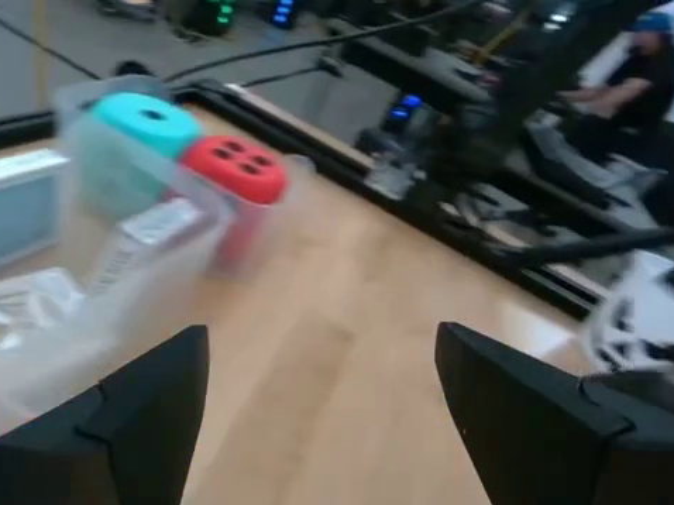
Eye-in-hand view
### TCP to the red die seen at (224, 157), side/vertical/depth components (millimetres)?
53 millimetres to the left / 7 millimetres up / 275 millimetres forward.

